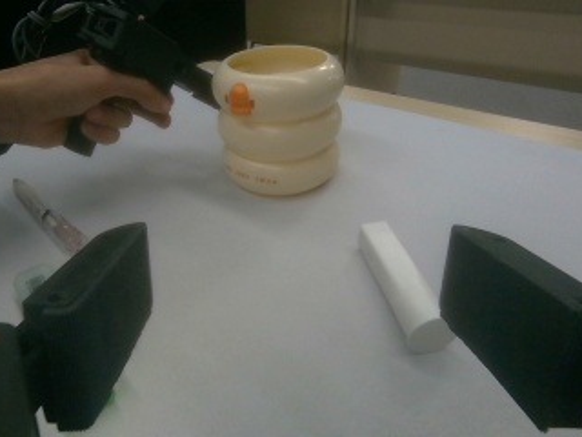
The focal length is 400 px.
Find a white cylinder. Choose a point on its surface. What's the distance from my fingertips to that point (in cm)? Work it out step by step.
Where the fingertips would meet: pixel (290, 242), depth: about 11.2 cm
White cylinder: pixel (404, 284), depth: about 21.5 cm
Ahead = object depth - fingertip depth = 21.5 - 11.2 = 10.3 cm
Right of the fingertips: about 7.0 cm
Down from the fingertips: about 2.9 cm
Distance = sqrt(ahead^2 + right^2 + down^2) = sqrt(10.3^2 + 7.0^2 + 2.9^2) = 12.8 cm
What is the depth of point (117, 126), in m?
0.317
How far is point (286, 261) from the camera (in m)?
0.268
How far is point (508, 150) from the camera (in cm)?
36.9
